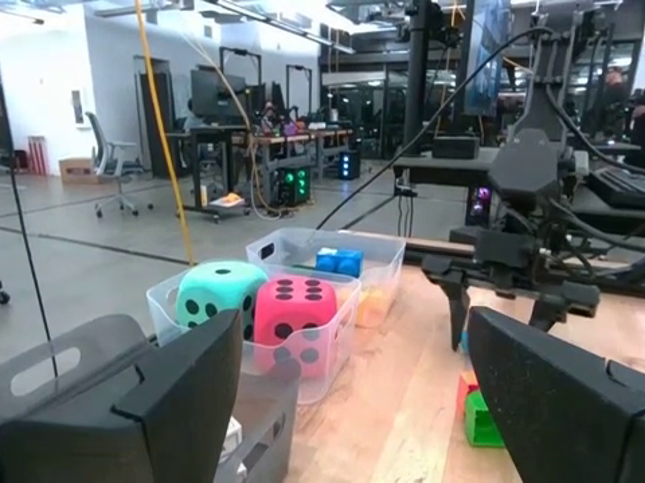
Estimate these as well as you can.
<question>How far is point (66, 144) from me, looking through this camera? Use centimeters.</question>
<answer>561.9</answer>
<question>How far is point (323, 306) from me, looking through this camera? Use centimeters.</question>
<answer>42.2</answer>
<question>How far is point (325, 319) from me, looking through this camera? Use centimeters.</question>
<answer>42.0</answer>
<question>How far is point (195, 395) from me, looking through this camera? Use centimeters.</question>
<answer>7.4</answer>
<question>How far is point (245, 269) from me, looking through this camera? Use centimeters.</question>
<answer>50.4</answer>
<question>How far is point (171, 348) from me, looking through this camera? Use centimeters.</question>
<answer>8.0</answer>
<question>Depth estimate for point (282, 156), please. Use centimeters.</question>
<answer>474.4</answer>
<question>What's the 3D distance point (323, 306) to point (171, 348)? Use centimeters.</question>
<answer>34.5</answer>
